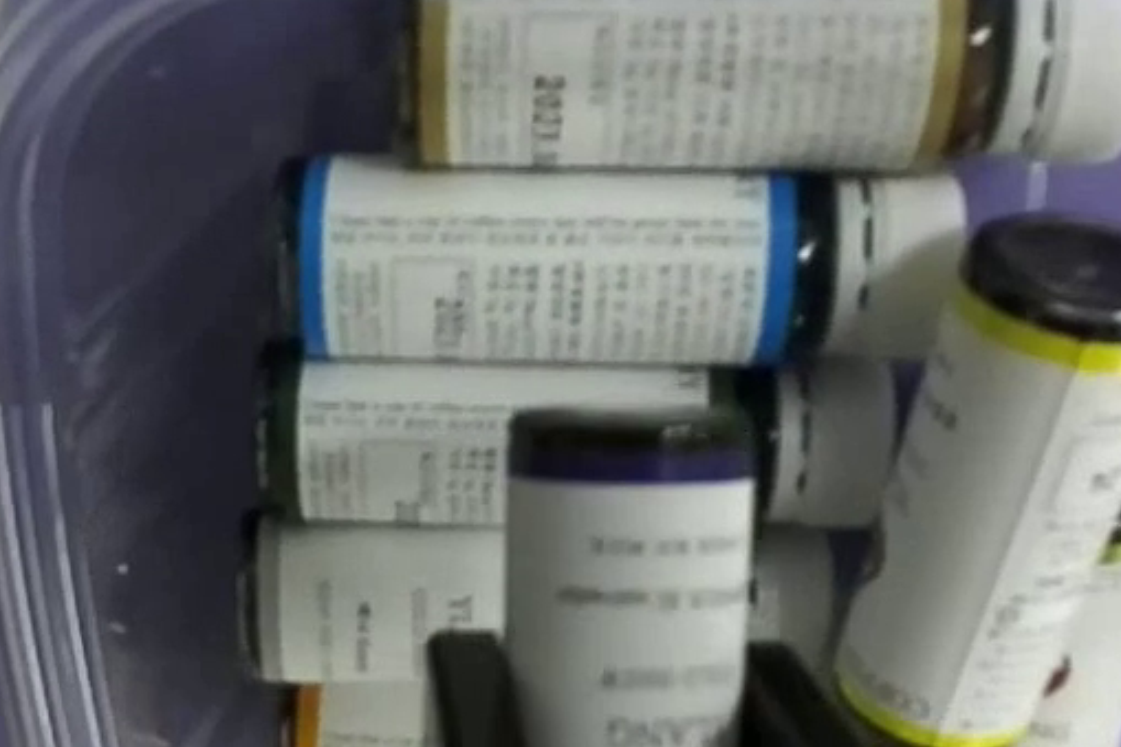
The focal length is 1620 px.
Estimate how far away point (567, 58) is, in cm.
17.0
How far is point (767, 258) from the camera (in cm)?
18.0
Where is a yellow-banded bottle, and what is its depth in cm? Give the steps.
Position in the image: (1018, 516)
Edge pixels: (896, 455), (1113, 527)
Size in the image = √((1113 - 896)² + (527 - 455)²) = 229 px
Physical size ≈ 2.4 cm
Depth = focal length × physical size / size in the image = 1620 × 2.4 / 229 = 17.0 cm
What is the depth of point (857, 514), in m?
0.201
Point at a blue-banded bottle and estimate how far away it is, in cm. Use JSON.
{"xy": [567, 258], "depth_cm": 18.3}
